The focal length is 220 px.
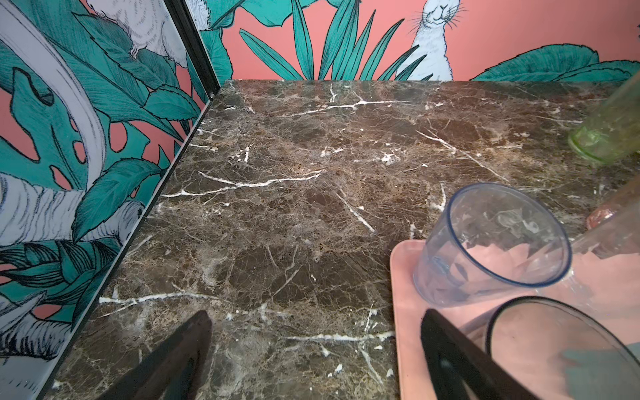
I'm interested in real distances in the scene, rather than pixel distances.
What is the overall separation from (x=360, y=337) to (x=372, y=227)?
0.449ft

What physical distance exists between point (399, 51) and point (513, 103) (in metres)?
0.256

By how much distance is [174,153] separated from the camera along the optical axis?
0.513 meters

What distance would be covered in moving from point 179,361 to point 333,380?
22.7 centimetres

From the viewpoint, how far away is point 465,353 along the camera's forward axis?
0.069 m

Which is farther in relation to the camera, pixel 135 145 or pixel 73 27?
pixel 135 145

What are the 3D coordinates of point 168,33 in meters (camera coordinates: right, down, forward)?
(-0.306, -0.316, 0.476)

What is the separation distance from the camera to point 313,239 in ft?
1.092

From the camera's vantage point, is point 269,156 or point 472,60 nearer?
point 269,156

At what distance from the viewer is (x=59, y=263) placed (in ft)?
1.010

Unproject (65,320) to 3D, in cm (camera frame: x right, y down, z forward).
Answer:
(-35.3, 17.1, 32.1)

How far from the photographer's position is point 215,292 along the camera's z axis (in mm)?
301

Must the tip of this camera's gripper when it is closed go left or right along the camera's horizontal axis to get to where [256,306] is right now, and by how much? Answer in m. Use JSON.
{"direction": "left", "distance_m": 0.072}

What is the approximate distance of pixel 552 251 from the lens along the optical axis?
0.170m

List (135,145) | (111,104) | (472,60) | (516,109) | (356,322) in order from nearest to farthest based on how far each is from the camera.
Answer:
1. (356,322)
2. (111,104)
3. (135,145)
4. (516,109)
5. (472,60)

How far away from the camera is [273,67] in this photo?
0.566 m

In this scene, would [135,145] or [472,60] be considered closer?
[135,145]

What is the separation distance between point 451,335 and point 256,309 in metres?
0.259

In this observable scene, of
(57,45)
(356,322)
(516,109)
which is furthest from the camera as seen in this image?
(516,109)

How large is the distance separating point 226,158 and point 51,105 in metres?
0.228

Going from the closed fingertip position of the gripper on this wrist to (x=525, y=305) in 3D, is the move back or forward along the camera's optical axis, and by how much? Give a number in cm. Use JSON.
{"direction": "forward", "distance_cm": 5.7}

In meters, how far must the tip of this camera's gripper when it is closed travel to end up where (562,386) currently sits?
0.203

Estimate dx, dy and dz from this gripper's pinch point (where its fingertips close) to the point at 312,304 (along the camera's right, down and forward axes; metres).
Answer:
(0.000, 0.081, 0.191)

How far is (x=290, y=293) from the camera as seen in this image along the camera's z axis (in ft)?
0.966

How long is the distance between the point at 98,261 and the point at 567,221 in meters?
0.713

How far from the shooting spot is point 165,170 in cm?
49.0

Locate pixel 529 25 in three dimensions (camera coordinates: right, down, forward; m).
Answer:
(0.432, -0.312, 0.447)
